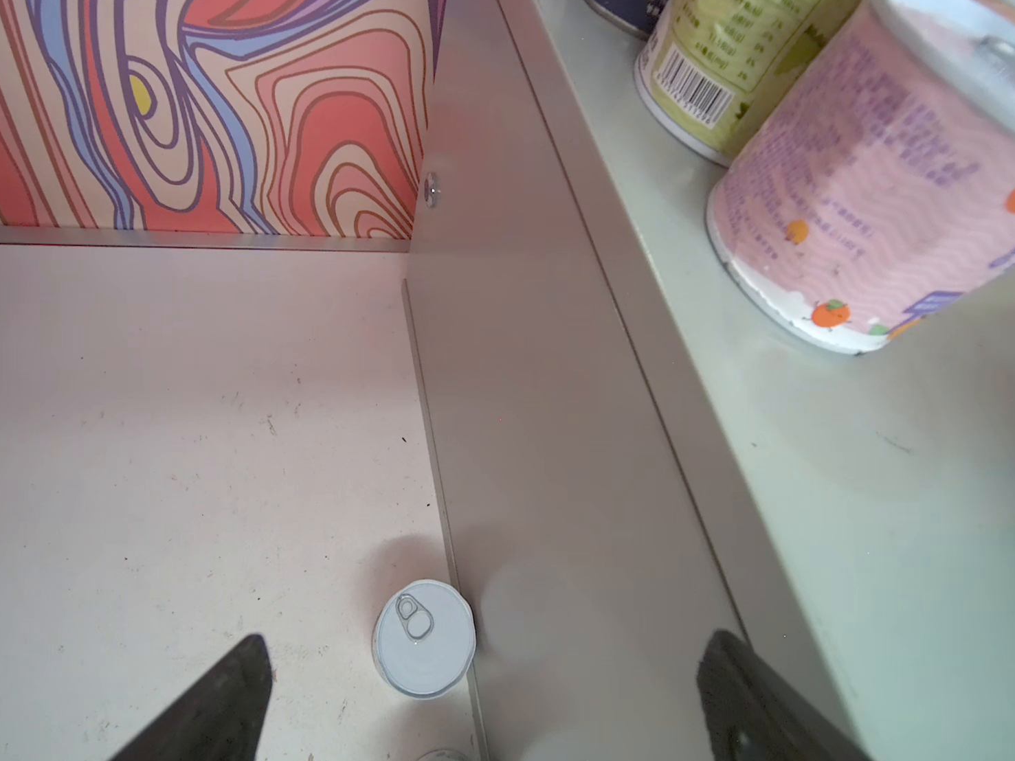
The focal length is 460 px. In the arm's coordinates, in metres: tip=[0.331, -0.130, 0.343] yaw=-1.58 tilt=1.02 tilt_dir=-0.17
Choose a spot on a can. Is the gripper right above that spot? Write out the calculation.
Can: pixel (940, 148)
Going straight down, the gripper lands at: (369, 688)
Gap right in the image ~ 0.087 m
Gap up in the image ~ 0.092 m
Image right, in the arm's axes = (cos(yaw), sin(yaw)) = (cos(-1.58), sin(-1.58)) = (-0.009, -1.000)
Image up, in the arm's axes = (-sin(yaw), cos(yaw)) = (1.000, -0.009)
Move = gap right * image right + gap up * image up = 0.087 * (-0.009, -1.000) + 0.092 * (1.000, -0.009) = (0.091, -0.088) m
Goal = tip + move = (0.331, -0.130) + (0.091, -0.088) = (0.422, -0.218) m
Length of the move = sqrt(0.091**2 + (-0.088)**2) = 0.127 m
Lined up (within 0.02 m)? 0.127 >= 0.02, so no
